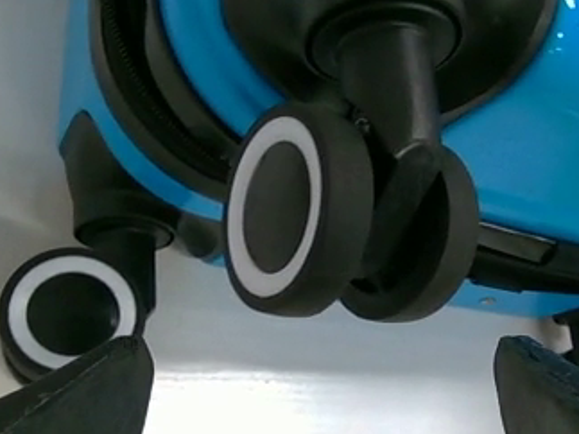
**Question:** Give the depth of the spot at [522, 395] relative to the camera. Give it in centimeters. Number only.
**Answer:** 12.5

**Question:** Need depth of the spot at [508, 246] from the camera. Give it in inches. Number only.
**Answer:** 11.3

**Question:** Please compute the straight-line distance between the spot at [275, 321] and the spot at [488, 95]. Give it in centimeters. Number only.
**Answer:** 20.5

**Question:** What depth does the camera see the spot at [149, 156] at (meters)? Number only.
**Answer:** 0.250

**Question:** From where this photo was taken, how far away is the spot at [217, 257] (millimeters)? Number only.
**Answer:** 350

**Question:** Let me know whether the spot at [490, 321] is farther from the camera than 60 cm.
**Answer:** No

